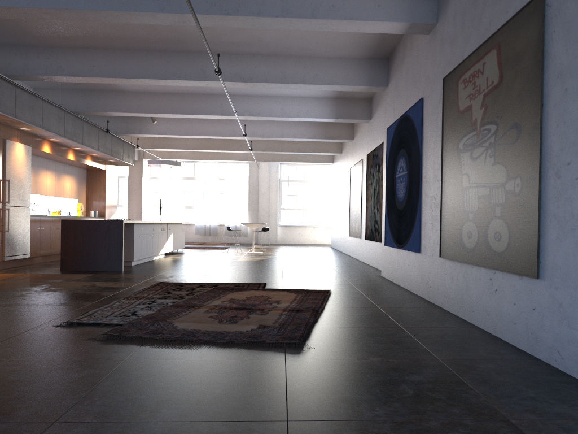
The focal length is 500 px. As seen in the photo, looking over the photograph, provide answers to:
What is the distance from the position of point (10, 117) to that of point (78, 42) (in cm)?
175

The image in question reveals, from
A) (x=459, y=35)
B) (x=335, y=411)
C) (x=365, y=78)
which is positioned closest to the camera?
(x=335, y=411)

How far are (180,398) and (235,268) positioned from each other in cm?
771

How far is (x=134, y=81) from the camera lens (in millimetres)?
9027

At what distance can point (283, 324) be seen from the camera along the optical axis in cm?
459

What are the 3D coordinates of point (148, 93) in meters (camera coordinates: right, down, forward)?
(-3.79, -3.14, 11.69)

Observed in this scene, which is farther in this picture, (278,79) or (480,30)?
(278,79)

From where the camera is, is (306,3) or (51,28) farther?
(51,28)

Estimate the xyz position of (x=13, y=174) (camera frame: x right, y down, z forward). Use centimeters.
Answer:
(-568, -102, 958)

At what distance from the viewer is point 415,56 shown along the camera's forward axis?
7.21 m

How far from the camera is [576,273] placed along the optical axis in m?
3.22

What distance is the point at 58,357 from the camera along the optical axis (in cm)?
346

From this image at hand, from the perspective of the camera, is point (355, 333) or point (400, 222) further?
point (400, 222)

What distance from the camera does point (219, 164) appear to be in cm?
2321

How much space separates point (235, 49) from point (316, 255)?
7.82 m

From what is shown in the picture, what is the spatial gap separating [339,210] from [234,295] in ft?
40.0

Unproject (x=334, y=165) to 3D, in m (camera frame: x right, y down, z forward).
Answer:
(0.98, -2.54, 20.26)

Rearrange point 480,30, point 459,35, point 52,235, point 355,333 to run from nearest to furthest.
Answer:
1. point 355,333
2. point 480,30
3. point 459,35
4. point 52,235

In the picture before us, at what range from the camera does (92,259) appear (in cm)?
938

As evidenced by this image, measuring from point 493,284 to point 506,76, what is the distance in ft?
5.91

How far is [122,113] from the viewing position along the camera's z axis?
38.6ft

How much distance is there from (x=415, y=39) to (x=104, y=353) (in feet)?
19.5

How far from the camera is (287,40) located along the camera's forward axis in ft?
27.1
